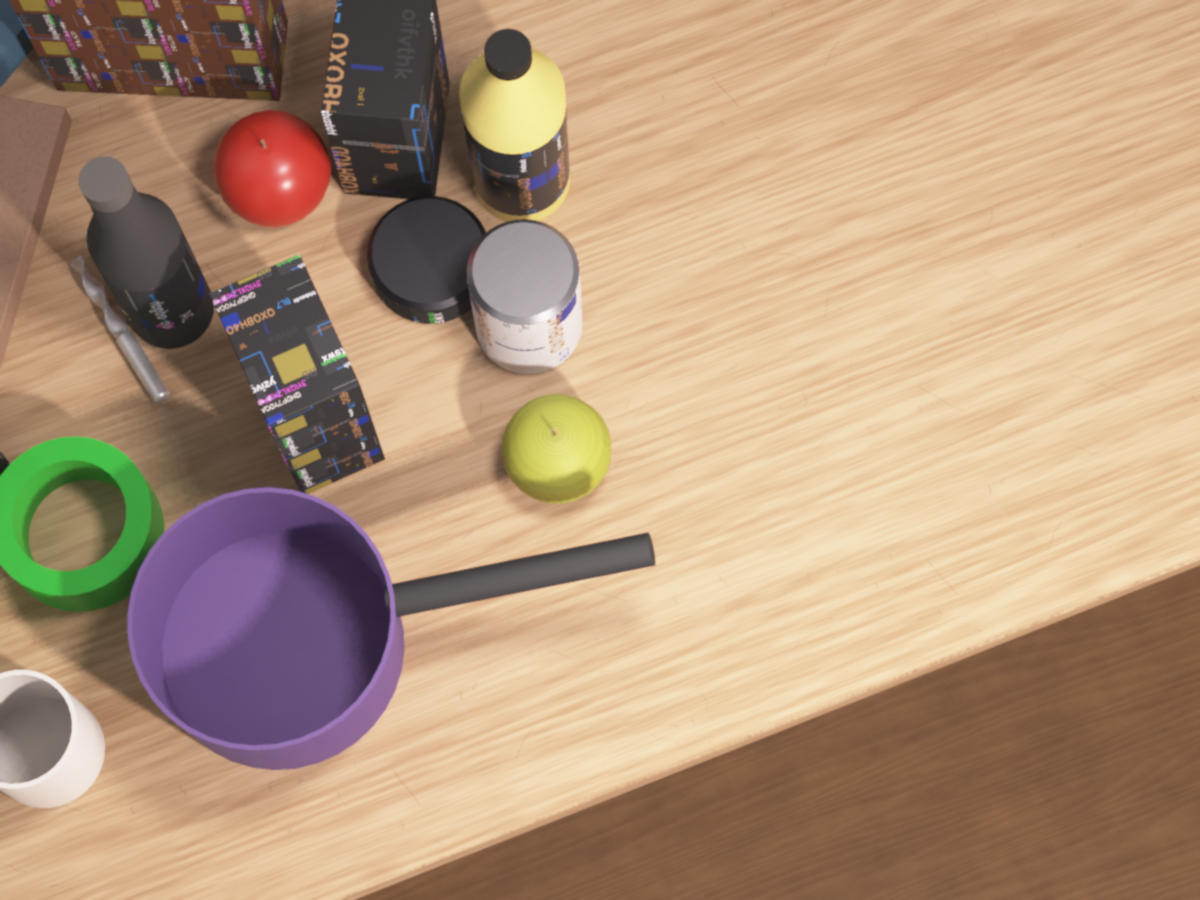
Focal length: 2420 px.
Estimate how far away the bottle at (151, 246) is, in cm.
154.2
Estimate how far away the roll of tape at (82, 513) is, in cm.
161.3
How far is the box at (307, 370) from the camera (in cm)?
150.0
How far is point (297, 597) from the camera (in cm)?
163.0
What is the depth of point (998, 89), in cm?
173.5
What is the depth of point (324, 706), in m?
1.609
